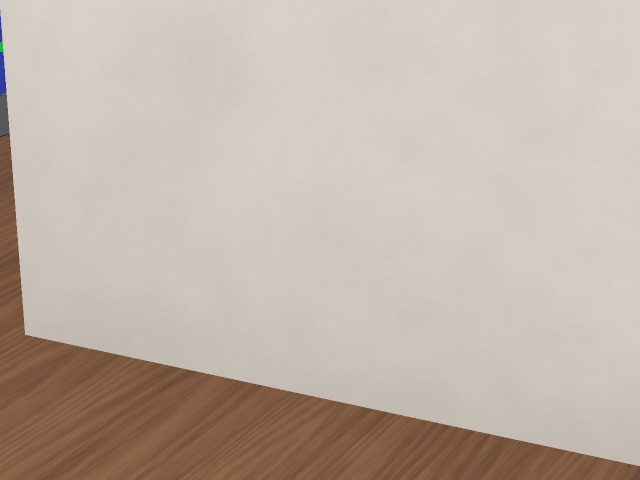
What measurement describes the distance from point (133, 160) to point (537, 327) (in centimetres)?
16.1

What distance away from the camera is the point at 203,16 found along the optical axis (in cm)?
52.7

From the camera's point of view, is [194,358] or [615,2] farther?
[194,358]

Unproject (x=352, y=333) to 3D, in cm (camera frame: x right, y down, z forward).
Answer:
(1.2, 3.4, 54.7)

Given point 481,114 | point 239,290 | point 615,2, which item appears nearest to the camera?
point 615,2

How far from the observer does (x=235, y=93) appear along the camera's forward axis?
53.3cm

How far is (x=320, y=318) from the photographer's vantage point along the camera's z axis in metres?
0.55

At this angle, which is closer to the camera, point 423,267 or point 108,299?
point 423,267

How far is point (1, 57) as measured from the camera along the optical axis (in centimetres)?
83.4

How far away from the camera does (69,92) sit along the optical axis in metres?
0.56

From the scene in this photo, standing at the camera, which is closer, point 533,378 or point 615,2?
point 615,2

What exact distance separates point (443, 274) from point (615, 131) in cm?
8.1

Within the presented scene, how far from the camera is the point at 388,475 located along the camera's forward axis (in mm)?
511

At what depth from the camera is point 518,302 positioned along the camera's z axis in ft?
1.69

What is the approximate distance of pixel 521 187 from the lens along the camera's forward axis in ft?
1.64

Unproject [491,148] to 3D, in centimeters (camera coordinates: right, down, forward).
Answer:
(5.6, -3.0, 50.0)

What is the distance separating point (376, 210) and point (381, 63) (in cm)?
5.2

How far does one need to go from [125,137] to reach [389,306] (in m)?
0.12

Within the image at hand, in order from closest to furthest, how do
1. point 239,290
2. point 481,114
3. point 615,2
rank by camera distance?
point 615,2 → point 481,114 → point 239,290

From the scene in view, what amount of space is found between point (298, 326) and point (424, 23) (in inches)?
4.97

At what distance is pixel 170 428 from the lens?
0.54 m

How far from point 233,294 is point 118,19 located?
10.9cm

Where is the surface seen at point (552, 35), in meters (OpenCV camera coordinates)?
(0.073, -0.064, 0.478)
